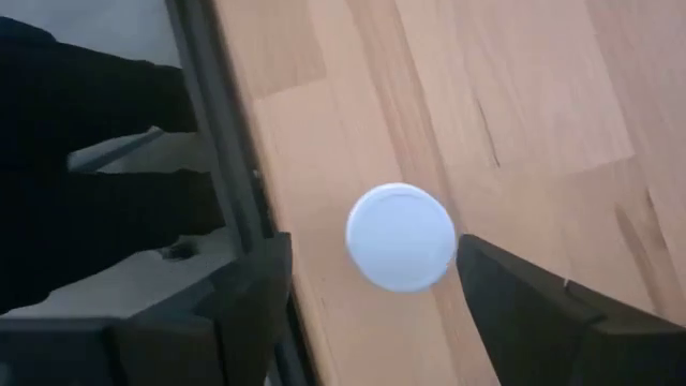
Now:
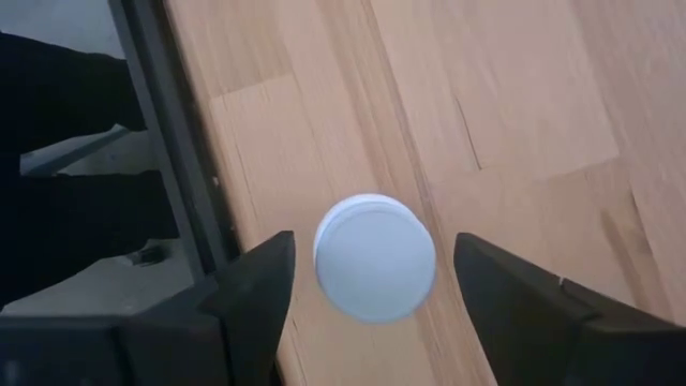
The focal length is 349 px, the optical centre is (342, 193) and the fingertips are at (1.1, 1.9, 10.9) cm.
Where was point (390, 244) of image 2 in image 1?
[414, 224]
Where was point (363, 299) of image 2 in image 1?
[391, 271]
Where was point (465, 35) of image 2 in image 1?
[486, 39]
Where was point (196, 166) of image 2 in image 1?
[240, 161]
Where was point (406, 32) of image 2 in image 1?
[431, 37]
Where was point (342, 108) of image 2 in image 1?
[371, 109]
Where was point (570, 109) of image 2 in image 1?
[586, 110]
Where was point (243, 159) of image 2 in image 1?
[281, 154]
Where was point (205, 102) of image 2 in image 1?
[248, 104]
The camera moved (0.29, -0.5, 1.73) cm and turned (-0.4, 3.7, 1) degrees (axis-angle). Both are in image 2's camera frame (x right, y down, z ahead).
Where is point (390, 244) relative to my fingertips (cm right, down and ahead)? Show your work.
Same point in image 1: (414, 224)
Lens distortion: small
Without the rotation = (414, 224) rotated by (0.4, -3.7, -1) degrees = (391, 220)
Disparity in y = 220 − 244 = -24 px
Pixels from centre = 220 − 193 = 27 px
Depth = (focal length × move down − pixels from centre × move ahead) / disparity = (349 × (-0.5) − 27 × 1.73) / (-24) = (-174.5 − 46.71) / (-24) = -221.21 / (-24) = 9.2 cm
Right of the camera = (x − centre x) × depth / focal length = (390 − 342) × 9.2 / 349 = 1.3 cm
Down from the camera = (y − centre y) × depth / focal length = (244 − 193) × 9.2 / 349 = 1.3 cm
Offset = (right, down, depth) − fingertips = (1.3, 1.3, 9.2) − (1.1, 1.9, 10.9) = (0.2, -0.6, -1.7) cm
Would the fingertips close on that exact spot? maybe
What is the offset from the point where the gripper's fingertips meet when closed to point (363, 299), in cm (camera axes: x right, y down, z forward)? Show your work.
Same point in image 1: (391, 271)
Lens distortion: small
Without the rotation = (391, 271) rotated by (0.4, -3.7, -1) degrees = (369, 267)
Disparity in y = 267 − 299 = -32 px
Pixels from centre = 267 − 193 = 74 px
Depth = (focal length × move down − pixels from centre × move ahead) / disparity = (349 × (-0.5) − 74 × 1.73) / (-32) = (-174.5 − 128.02) / (-32) = -302.52 / (-32) = 9.5 cm
Right of the camera = (x − centre x) × depth / focal length = (363 − 342) × 9.5 / 349 = 0.6 cm
Down from the camera = (y − centre y) × depth / focal length = (299 − 193) × 9.5 / 349 = 2.9 cm
Offset = (right, down, depth) − fingertips = (0.6, 2.9, 9.5) − (1.1, 1.9, 10.9) = (-0.5, 1.0, -1.4) cm
Would the fingertips close on that exact spot? yes
